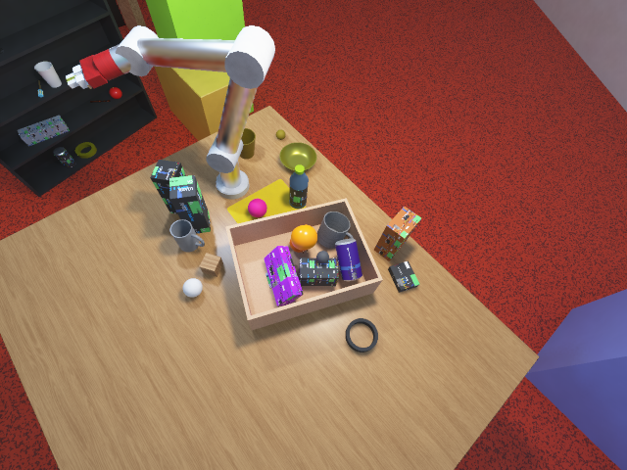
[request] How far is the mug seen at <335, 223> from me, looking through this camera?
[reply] 114.2 centimetres
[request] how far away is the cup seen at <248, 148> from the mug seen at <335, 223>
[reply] 43.9 centimetres
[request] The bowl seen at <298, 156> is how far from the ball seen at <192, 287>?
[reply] 65.2 centimetres
